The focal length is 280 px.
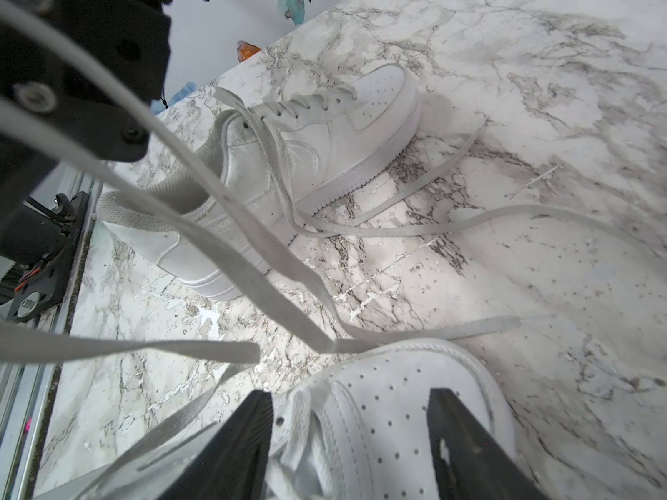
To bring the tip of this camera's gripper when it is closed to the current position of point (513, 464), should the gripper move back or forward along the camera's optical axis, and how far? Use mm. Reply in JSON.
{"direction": "back", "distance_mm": 32}

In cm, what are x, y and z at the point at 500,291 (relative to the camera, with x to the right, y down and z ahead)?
(11.2, 2.6, 18.5)

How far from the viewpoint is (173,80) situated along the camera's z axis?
1.885 feet

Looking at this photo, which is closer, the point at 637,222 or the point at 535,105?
the point at 637,222

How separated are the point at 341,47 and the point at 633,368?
1.554ft

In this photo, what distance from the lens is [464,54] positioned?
0.321 m

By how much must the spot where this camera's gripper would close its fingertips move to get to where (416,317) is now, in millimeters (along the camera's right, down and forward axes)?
(55, -6, 101)

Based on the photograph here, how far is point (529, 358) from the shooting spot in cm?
16.2

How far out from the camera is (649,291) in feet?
0.515

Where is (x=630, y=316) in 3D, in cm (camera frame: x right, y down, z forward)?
(17.0, 3.6, 15.5)

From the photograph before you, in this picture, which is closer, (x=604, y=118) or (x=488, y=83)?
(x=604, y=118)

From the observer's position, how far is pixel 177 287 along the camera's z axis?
0.962ft

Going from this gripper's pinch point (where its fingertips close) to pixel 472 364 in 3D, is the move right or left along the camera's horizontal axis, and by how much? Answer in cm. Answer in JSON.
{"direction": "right", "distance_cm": 6.2}

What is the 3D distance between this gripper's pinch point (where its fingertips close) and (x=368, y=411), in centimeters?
3.1

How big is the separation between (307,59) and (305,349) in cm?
42.4

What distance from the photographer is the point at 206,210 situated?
0.195 metres

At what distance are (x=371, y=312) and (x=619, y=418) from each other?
0.463ft

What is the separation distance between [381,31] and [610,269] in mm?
410

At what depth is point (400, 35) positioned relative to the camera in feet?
1.277

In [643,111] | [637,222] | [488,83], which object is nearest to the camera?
[637,222]

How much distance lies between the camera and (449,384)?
0.125m

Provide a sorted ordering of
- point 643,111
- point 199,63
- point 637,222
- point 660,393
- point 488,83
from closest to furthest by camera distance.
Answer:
point 660,393, point 637,222, point 643,111, point 488,83, point 199,63

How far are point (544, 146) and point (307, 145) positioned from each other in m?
0.195

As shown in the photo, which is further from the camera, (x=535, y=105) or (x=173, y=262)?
(x=535, y=105)

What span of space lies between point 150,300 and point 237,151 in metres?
0.196

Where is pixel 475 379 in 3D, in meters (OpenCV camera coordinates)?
(0.065, 0.055, 0.126)

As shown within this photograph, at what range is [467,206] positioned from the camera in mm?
224
